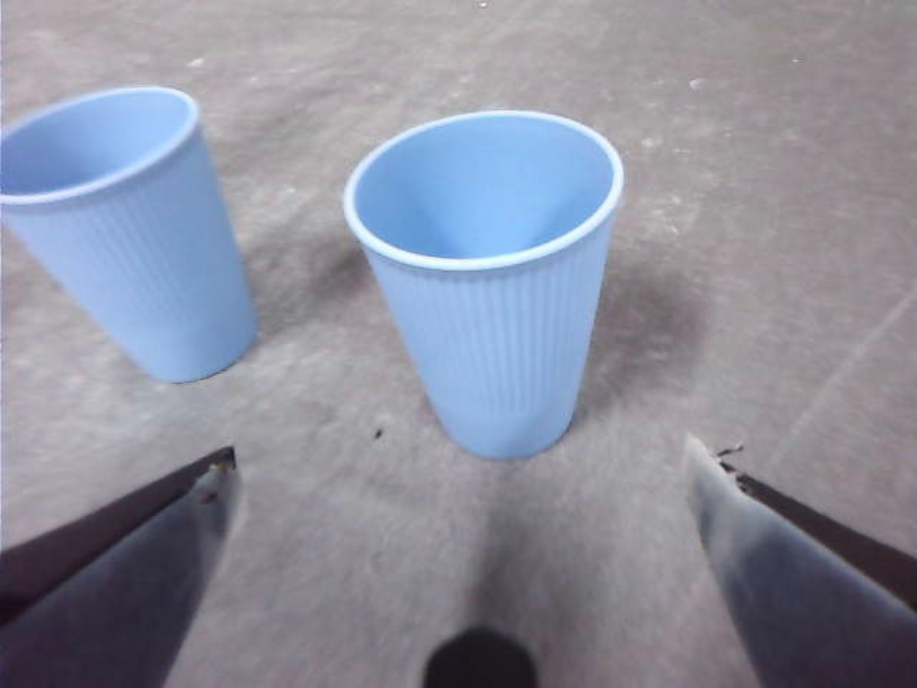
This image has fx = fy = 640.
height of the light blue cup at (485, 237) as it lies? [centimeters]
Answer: 10.3
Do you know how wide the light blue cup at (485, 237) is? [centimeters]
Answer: 7.1
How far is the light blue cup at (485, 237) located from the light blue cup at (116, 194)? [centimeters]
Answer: 12.8
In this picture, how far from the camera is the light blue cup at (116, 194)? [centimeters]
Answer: 21.9
